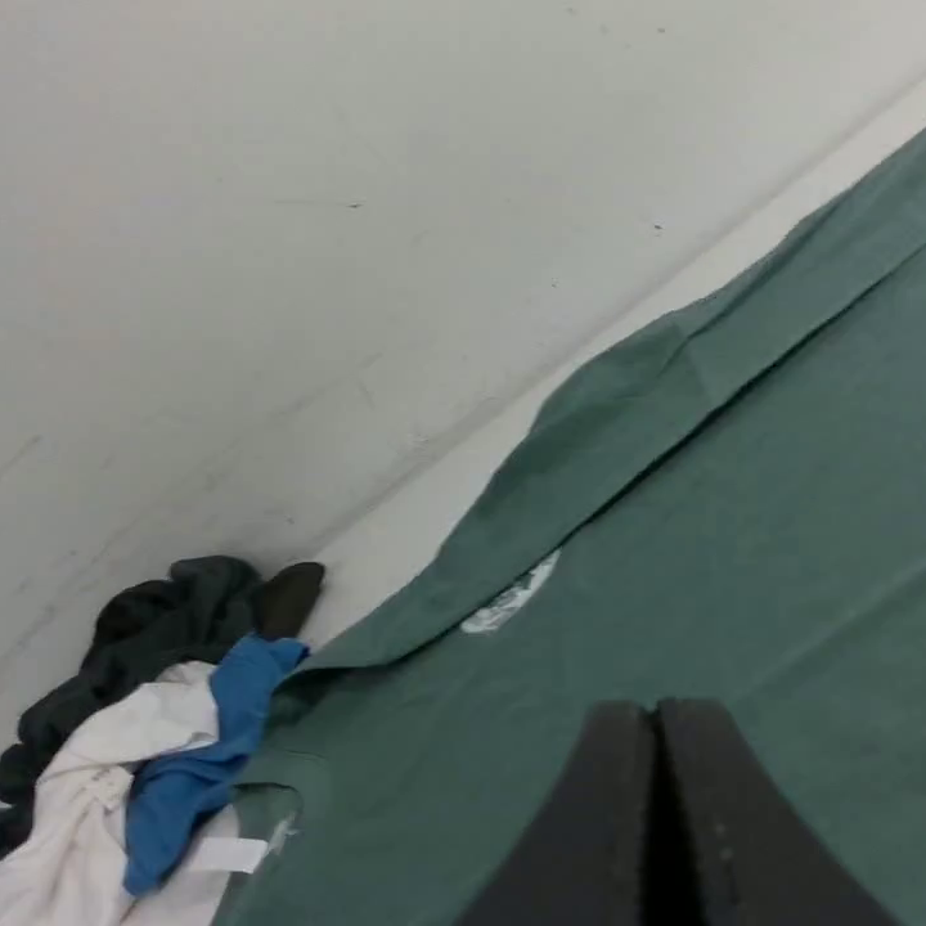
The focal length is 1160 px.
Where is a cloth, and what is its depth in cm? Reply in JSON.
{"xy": [184, 782], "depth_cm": 72.4}
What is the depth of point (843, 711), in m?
0.39
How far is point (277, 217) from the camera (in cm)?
79.1
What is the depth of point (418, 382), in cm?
88.5
